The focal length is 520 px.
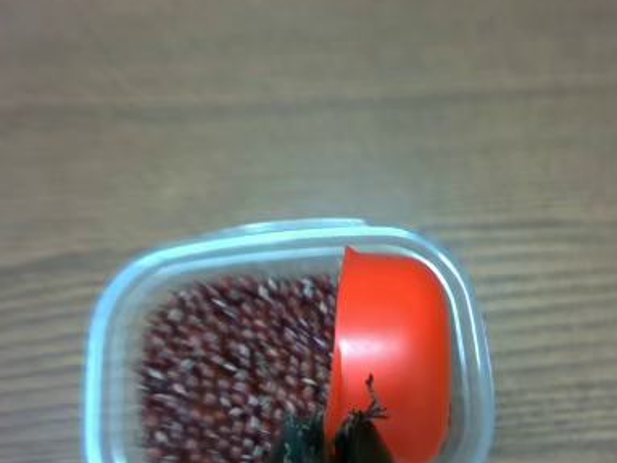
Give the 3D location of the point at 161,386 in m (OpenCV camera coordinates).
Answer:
(-0.063, 0.067, 0.228)

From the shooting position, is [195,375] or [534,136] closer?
[195,375]

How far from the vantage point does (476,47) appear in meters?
0.317

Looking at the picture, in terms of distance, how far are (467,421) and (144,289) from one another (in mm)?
142

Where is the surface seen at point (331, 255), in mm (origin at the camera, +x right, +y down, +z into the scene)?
(10, 11, 228)

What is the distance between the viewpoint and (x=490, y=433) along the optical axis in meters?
0.184

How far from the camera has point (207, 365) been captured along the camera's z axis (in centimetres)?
23.0

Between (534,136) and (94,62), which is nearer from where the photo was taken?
(534,136)

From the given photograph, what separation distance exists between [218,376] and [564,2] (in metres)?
0.300

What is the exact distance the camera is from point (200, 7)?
0.352 metres

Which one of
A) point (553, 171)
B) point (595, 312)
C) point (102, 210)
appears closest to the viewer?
point (595, 312)

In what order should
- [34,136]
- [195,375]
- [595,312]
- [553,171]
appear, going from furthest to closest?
1. [34,136]
2. [553,171]
3. [595,312]
4. [195,375]

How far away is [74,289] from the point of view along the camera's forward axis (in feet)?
0.990

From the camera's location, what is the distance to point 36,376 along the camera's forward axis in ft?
0.948

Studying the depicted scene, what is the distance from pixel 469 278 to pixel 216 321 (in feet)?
0.438

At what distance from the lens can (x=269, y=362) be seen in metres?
0.233

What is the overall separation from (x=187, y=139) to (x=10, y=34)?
0.499 feet

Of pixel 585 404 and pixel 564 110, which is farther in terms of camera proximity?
pixel 564 110

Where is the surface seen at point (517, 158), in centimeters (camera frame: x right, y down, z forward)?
(12.0, -4.1, 29.2)

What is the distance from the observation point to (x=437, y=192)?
0.957ft

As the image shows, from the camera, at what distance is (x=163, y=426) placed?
8.77 inches

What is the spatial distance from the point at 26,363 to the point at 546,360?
27.8 centimetres

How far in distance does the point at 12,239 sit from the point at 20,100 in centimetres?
9.3
